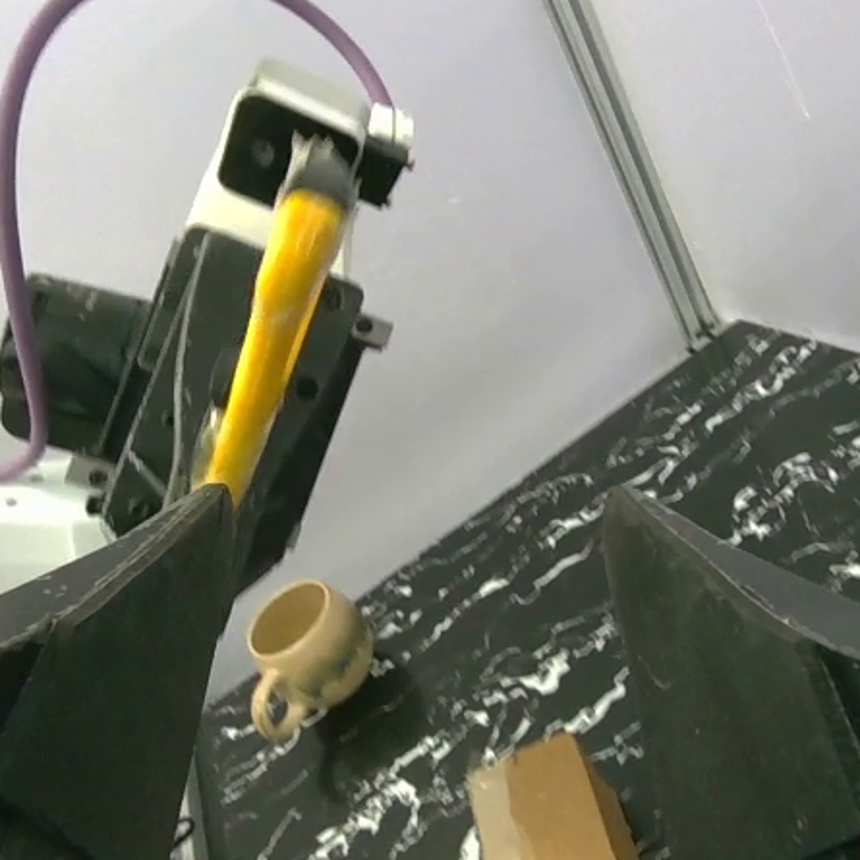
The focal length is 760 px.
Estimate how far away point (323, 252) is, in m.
0.111
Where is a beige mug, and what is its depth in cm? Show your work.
Location: (312, 638)
Edges: (260, 679), (362, 614)
Apparent span = sqrt((362 - 260)^2 + (679 - 614)^2) = 121 px
Real span: about 10.1 cm
Depth = focal length * real span / apparent span = 760 * 10.1 / 121 = 63.4 cm
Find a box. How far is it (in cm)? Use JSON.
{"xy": [544, 806], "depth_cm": 42.3}
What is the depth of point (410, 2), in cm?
69.3
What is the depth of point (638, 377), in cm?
90.3
